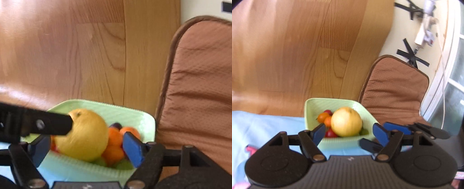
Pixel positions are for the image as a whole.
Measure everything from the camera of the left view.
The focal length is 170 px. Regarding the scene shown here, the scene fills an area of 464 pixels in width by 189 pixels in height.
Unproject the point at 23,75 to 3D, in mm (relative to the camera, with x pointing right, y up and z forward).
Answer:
(-230, 48, 375)

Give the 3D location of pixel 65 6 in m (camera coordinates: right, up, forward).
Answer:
(-0.086, 0.159, 0.266)

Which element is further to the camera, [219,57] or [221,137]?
[221,137]

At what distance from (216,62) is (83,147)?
22.2 cm

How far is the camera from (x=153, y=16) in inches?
9.33

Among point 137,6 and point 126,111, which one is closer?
point 137,6

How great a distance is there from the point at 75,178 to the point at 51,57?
0.251m

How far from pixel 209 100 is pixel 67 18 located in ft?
0.924

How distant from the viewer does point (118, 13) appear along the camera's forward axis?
0.815 ft

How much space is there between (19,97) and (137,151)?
386 millimetres

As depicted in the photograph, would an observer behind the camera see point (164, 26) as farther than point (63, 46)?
No

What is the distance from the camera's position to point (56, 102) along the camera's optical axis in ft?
1.187

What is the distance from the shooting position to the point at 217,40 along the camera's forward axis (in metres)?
0.213

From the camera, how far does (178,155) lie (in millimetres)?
87

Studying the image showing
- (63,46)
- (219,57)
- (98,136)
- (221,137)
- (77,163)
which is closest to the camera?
(77,163)

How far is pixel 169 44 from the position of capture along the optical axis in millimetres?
253

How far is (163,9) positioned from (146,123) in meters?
0.183

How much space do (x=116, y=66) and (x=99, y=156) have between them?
16.4 cm

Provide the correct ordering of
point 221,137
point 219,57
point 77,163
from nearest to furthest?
point 77,163
point 219,57
point 221,137

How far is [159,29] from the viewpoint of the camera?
24.5 centimetres

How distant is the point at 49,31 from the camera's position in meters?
0.299

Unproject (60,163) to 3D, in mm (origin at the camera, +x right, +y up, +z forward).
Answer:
(-57, -74, 163)

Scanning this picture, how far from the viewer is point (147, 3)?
0.227 m
